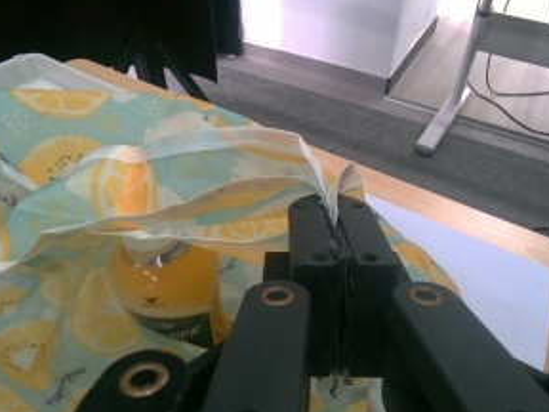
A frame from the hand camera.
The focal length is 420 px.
How far away does the spot at column 450, row 170 sit from the point where this was shot (m)? No need to be exact.
1.4 m.
Depth estimate for the spot at column 513, row 283, please. Give it in m. No need to be exact.
0.4 m.
Calculate the distance from the spot at column 452, row 220 to the spot at column 515, row 145. Give it in m. No need to be exact.
1.3 m.
Camera distance of the spot at column 399, row 109 (m)? No need to be exact.
1.7 m.
Which of the spot at column 58, row 67 and the spot at column 210, row 44 is at the front, depth-wise?
The spot at column 58, row 67.
The spot at column 515, row 145 or the spot at column 452, row 220: which one is farther away from the camera?
The spot at column 515, row 145.
need distance the spot at column 210, row 44 to the spot at column 399, row 109
Give it in m. No need to be exact.
0.8 m.
